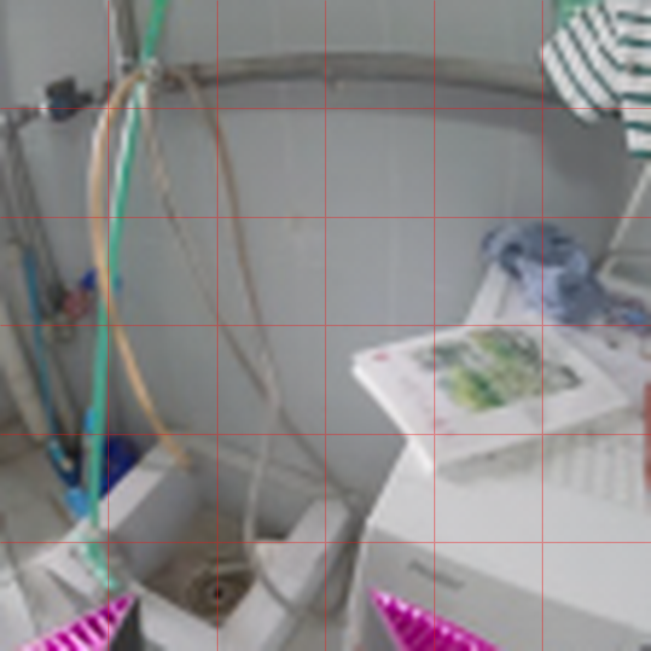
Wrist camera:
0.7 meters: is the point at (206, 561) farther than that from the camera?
yes
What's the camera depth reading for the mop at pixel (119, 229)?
0.885 meters
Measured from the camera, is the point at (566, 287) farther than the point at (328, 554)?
no
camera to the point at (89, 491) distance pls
0.998 meters
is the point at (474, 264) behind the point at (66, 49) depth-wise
no
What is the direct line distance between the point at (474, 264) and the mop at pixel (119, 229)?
0.637 meters
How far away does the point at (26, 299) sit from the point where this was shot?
1.495 meters
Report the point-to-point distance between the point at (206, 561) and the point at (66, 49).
1.440 meters
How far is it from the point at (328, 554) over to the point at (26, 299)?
1.260 meters
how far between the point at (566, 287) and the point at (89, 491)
1.009 meters
